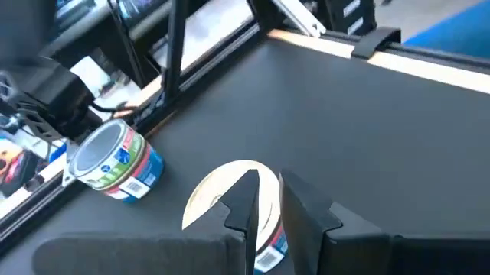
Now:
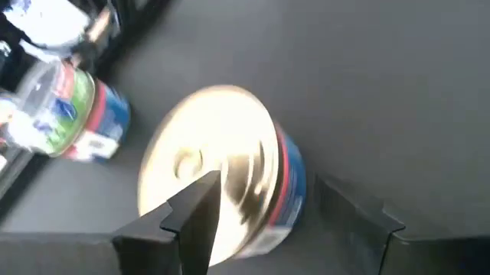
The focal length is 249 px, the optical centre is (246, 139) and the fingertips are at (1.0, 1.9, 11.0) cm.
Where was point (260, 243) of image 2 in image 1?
[267, 260]
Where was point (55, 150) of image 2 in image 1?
[103, 185]
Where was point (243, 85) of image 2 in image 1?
[259, 162]
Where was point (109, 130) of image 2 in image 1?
[144, 177]
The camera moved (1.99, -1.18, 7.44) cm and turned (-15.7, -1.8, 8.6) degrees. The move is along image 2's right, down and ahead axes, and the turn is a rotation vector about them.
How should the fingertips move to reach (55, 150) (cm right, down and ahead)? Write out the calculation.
In image 1: (103, 185)
Lens distortion: small
Corrected for the turn = (103, 185) rotated by (15.7, 1.8, -8.6) degrees = (119, 136)
Parallax in x = 119 - 55 = 64 px
Pixels from centre = 119 - 246 = -127 px
Depth = (focal length * move right - pixels from centre * move ahead) / parallax = (249 * 1.99 - (-127) * 7.44) / 64 = (495.51 - (-944.88)) / 64 = 1440.39 / 64 = 22.5 cm
Right of the camera: about -17.5 cm
Down from the camera: about 1.0 cm
From the fingertips = (right, down, depth) - fingertips = (-17.5, 1.0, 22.5) - (1.0, 1.9, 11.0) = (-18.5, -0.9, 11.5) cm
Is that point where the fingertips would close? no
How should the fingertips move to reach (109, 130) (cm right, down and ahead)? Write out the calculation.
In image 1: (144, 177)
Lens distortion: small
Corrected for the turn = (144, 177) rotated by (15.7, 1.8, -8.6) degrees = (156, 122)
Parallax in x = 156 - 109 = 47 px
Pixels from centre = 156 - 246 = -90 px
Depth = (focal length * move right - pixels from centre * move ahead) / parallax = (249 * 1.99 - (-90) * 7.44) / 47 = (495.51 - (-669.6)) / 47 = 1165.11 / 47 = 24.8 cm
Right of the camera: about -13.8 cm
Down from the camera: about -1.0 cm
From the fingertips = (right, down, depth) - fingertips = (-13.8, -1.0, 24.8) - (1.0, 1.9, 11.0) = (-14.8, -2.9, 13.8) cm
Is that point where the fingertips would close? no
